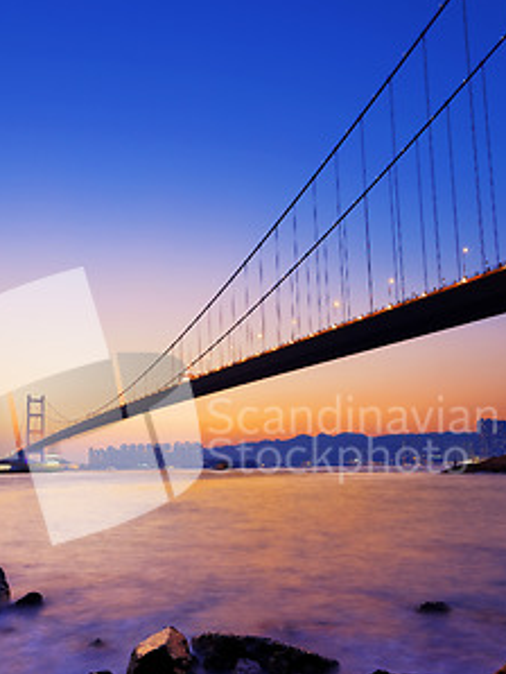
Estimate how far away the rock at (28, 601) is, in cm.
595.3
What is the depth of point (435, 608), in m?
5.367
